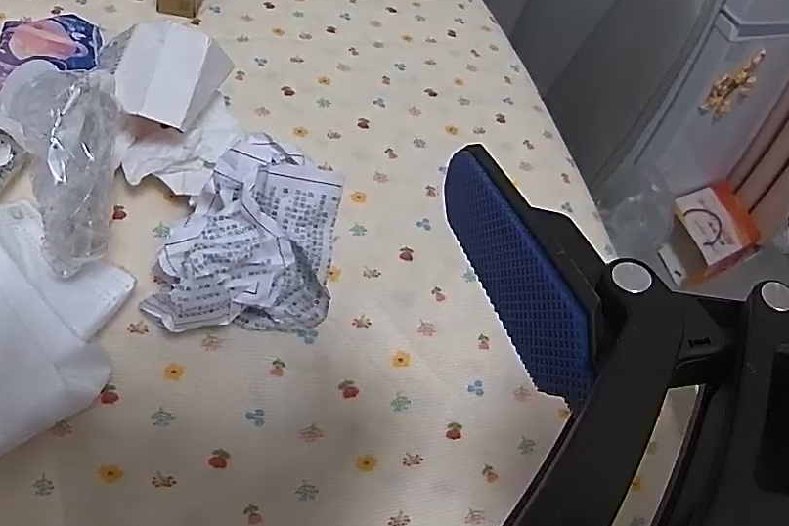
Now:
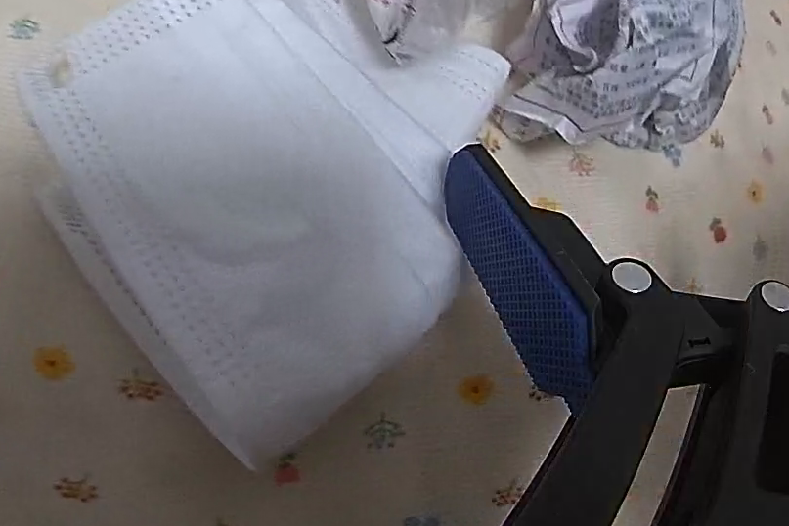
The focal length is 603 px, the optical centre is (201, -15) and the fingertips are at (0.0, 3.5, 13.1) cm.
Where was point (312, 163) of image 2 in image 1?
out of view
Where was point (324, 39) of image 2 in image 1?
[19, 266]
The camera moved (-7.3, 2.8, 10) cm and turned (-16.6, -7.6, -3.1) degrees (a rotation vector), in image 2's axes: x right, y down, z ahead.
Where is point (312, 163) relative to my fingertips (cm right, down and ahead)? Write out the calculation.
In image 1: out of view, so can't triangulate
Depth by eye ≈ 11.1 cm
Right of the camera = (x - centre x) * depth / focal length = (312 - 201) * 11.1 / 603 = 2.0 cm
Down from the camera = (y - centre y) * depth / focal length = (163 - (-15)) * 11.1 / 603 = 3.3 cm
From the fingertips = (right, down, depth) - fingertips = (2.0, 3.3, 11.1) - (0.0, 3.5, 13.1) = (2.0, -0.2, -2.0) cm
Would closing now pinch that exact spot? maybe
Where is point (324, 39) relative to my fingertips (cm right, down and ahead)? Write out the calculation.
In image 1: (19, 266)
Lens distortion: too large to triangulate
Depth by eye ≈ 13.6 cm
Right of the camera = (x - centre x) * depth / focal length = (324 - 201) * 13.6 / 603 = 2.8 cm
Down from the camera = (y - centre y) * depth / focal length = (39 - (-15)) * 13.6 / 603 = 1.2 cm
From the fingertips = (right, down, depth) - fingertips = (2.8, 1.2, 13.6) - (0.0, 3.5, 13.1) = (2.8, -2.3, 0.5) cm
Would closing now pinch that exact spot? no
